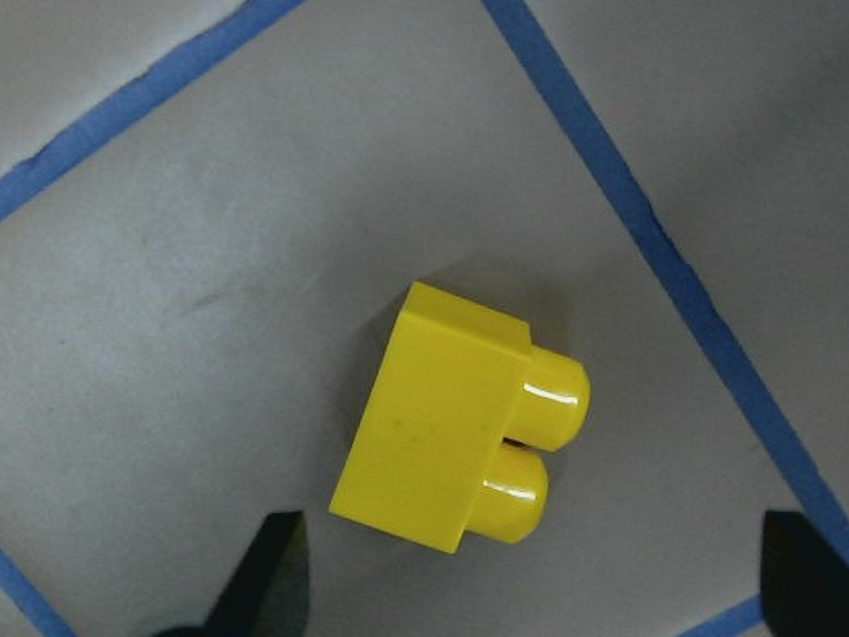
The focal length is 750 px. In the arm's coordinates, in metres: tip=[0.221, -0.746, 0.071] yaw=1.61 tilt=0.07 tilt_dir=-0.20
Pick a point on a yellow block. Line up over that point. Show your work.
Yellow block: pixel (439, 467)
Going straight down, the gripper lands at: (531, 435)
Offset right in the image ≈ -0.025 m
Offset up in the image ≈ -0.006 m
Image right, in the arm's axes = (cos(yaw), sin(yaw)) = (cos(1.61), sin(1.61)) = (-0.039, 0.999)
Image up, in the arm's axes = (-sin(yaw), cos(yaw)) = (-0.999, -0.039)
Move = offset right × image right + offset up × image up = -0.025 × (-0.039, 0.999) + (-0.006) × (-0.999, -0.039) = (0.007, -0.025) m
Target = tip + move = (0.221, -0.746) + (0.007, -0.025) = (0.228, -0.771) m
Length of the move = √(0.007² + (-0.025)²) = 0.026 m
Lined up already (within 0.02 m)? 0.026 ≥ 0.02, so no
